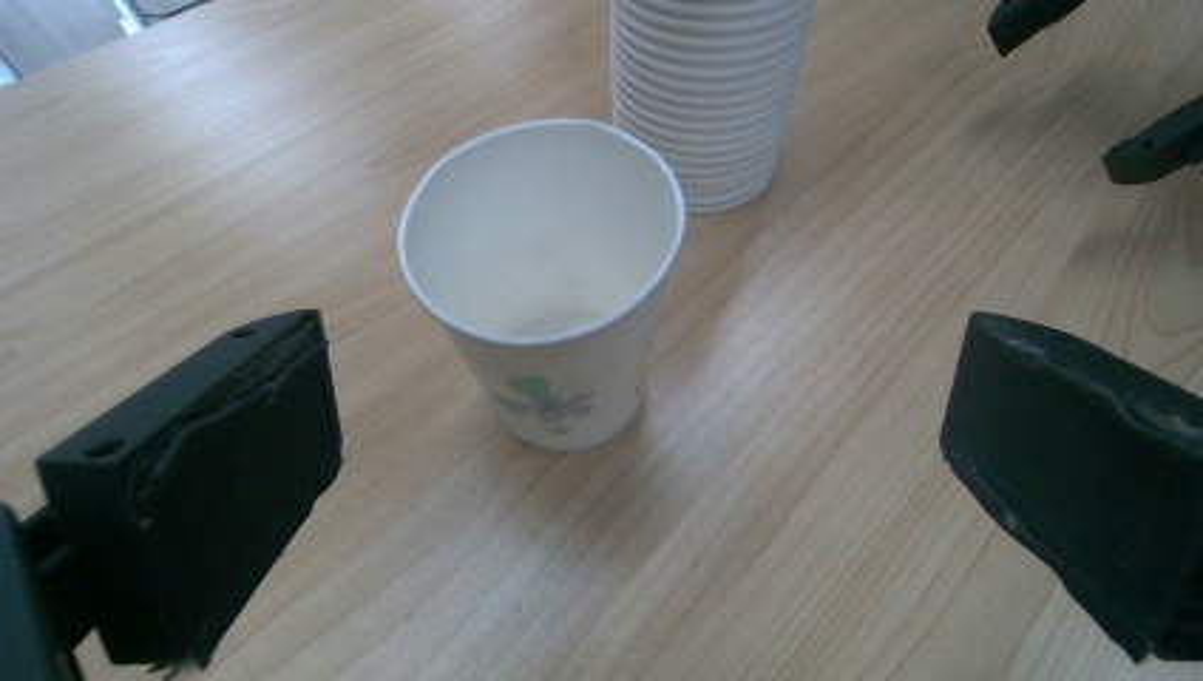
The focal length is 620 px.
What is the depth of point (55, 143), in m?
0.31
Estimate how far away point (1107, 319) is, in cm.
22.2
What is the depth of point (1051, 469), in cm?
7.1
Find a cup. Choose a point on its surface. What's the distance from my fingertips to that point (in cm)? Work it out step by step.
Where the fingertips would meet: at (656, 351), depth ≈ 11.2 cm
Cup: at (540, 234), depth ≈ 19.8 cm
Ahead = object depth - fingertip depth = 19.8 - 11.2 = 8.6 cm
Right of the fingertips ≈ -2.9 cm
Down from the fingertips ≈ -3.6 cm
Distance = √(ahead² + right² + down²) = √(8.6² + (-2.9)² + (-3.6)²) = 9.8 cm
